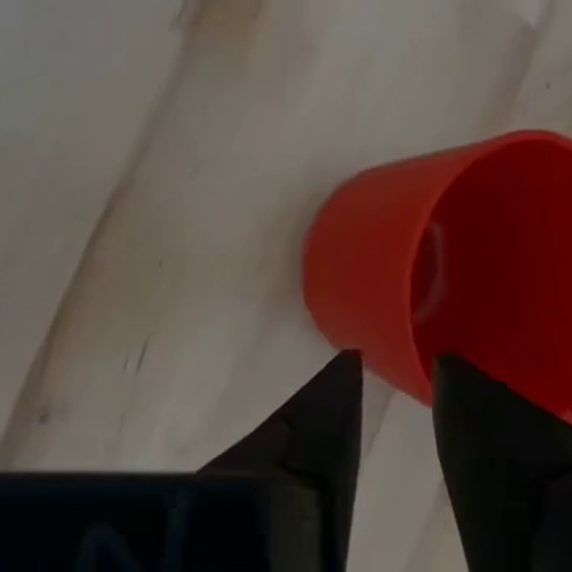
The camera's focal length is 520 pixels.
Q1. Operator question: is the red mug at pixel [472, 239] on the right of the gripper? (yes/no)
A1. yes

Q2. How far in the gripper's pointing direction does the red mug lie beyond the fingertips, in millimetres? No need to be exact.
A2. 117 mm

